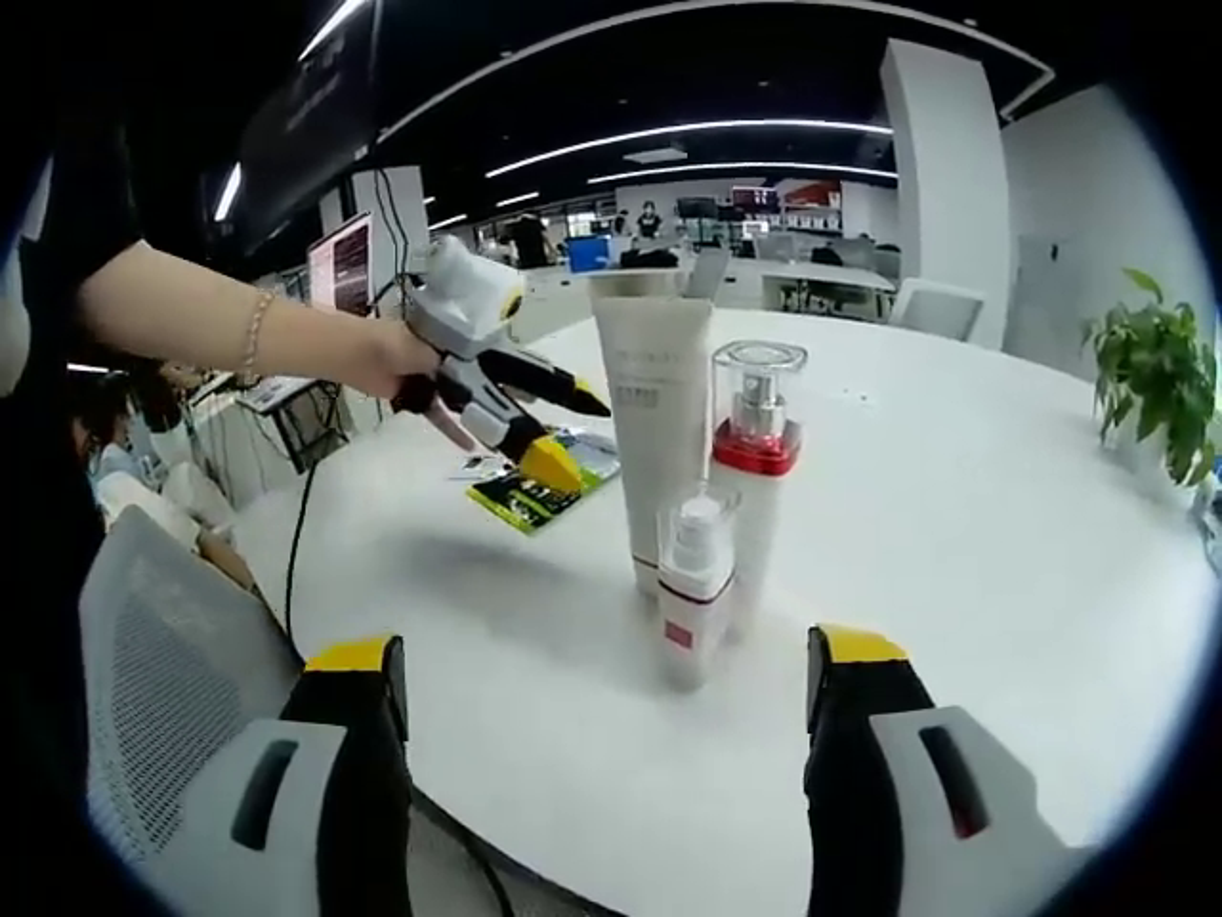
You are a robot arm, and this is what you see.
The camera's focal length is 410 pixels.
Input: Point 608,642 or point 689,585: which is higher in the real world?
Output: point 689,585
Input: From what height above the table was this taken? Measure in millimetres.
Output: ~217mm
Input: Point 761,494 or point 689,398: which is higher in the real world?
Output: point 689,398
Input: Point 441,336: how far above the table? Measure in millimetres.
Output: ~174mm
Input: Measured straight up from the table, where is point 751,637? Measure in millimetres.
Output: ~0mm
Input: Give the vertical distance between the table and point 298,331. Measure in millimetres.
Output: ~212mm
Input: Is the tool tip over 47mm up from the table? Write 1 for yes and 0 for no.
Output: 1
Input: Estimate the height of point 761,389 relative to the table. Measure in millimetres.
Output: ~155mm
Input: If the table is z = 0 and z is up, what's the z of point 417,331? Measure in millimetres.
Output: ~181mm
